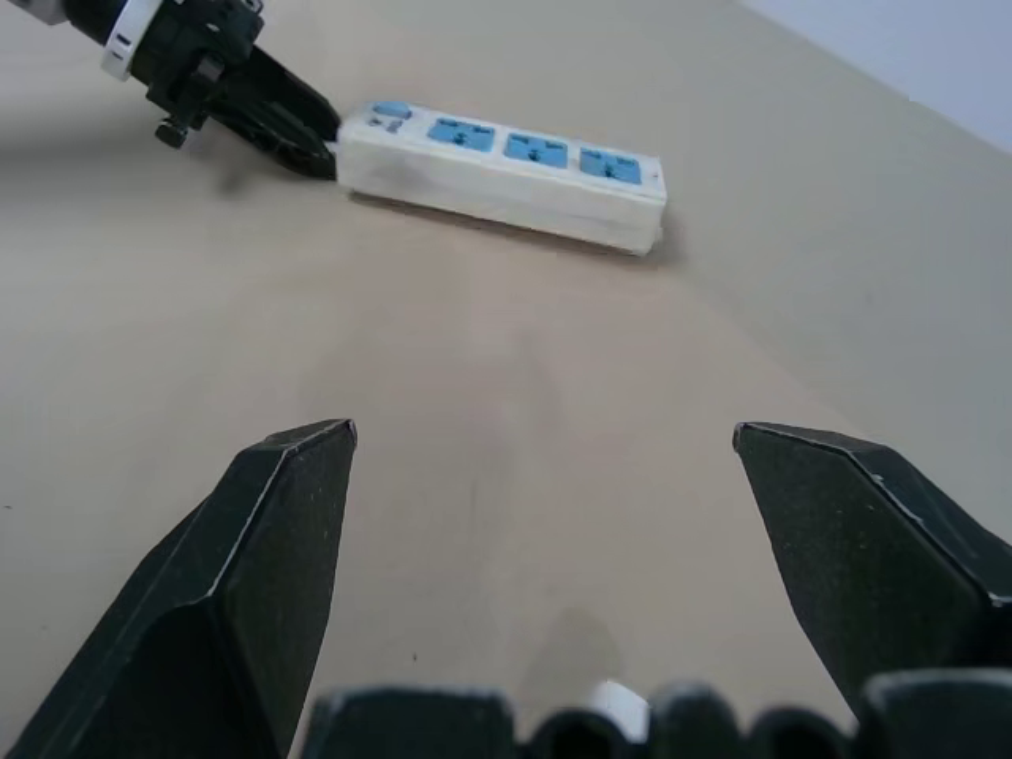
How much is the width of the power strip at (x=402, y=151) (inches)? Digits only.

2.1

Say how far the power strip at (x=402, y=151) is from the blue switch at (x=391, y=109). (in inches) Digits only.

1.4

What would a ruler say the power strip at (x=402, y=151) is, lengthwise (inches)? Digits only.

7.0

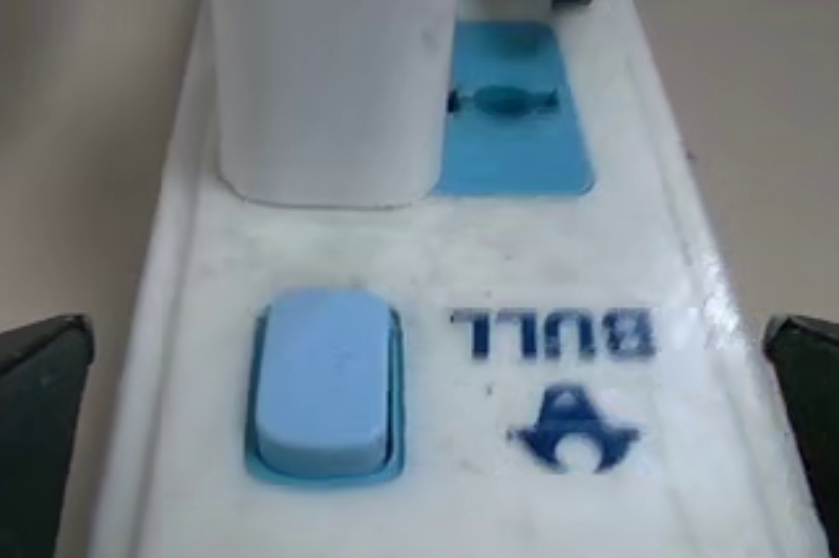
How much is the width of the blue switch at (x=324, y=421) (inches)? Digits only.

0.5

